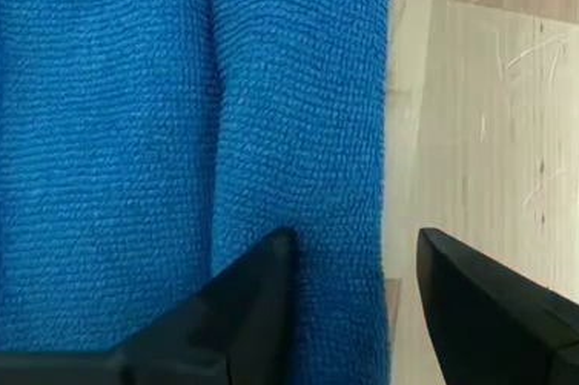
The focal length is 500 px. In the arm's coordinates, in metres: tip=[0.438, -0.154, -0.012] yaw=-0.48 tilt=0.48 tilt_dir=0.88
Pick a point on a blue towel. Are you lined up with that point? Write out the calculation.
Blue towel: pixel (330, 192)
Spot straight below the gripper: (349, 253)
Error right in the image ≈ -0.006 m
Error up in the image ≈ 0.013 m
Image right, in the arm's axes = (cos(yaw), sin(yaw)) = (cos(-0.48), sin(-0.48)) = (0.887, -0.462)
Image up, in the arm's axes = (-sin(yaw), cos(yaw)) = (0.462, 0.887)
Move = error right × image right + error up × image up = -0.006 × (0.887, -0.462) + 0.013 × (0.462, 0.887) = (0.001, 0.014) m
Goal = tip + move = (0.438, -0.154) + (0.001, 0.014) = (0.439, -0.140) m
Length of the move = √(0.001² + 0.014²) = 0.014 m
Lined up (within 0.02 m)? 0.014 < 0.02, so yes
